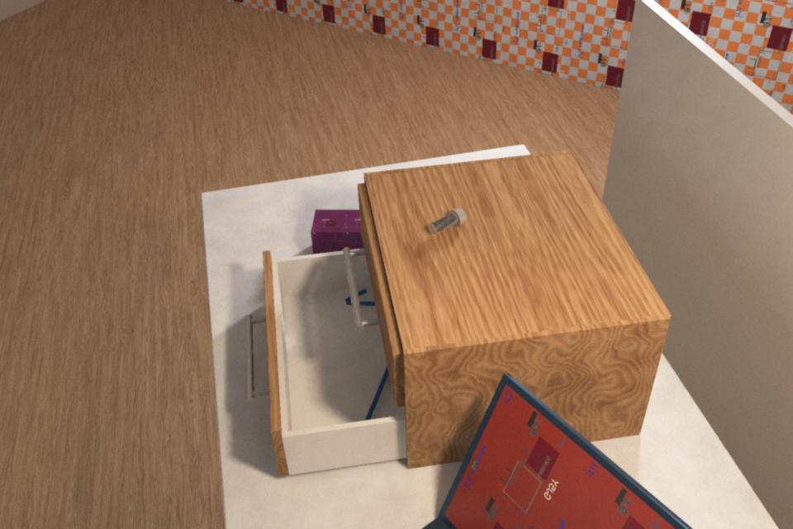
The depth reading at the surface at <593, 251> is one hundred five centimetres.
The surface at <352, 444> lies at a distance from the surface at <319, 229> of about forty-four centimetres.
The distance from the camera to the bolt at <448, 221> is one hundred eight centimetres.
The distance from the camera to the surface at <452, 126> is three hundred twenty centimetres.
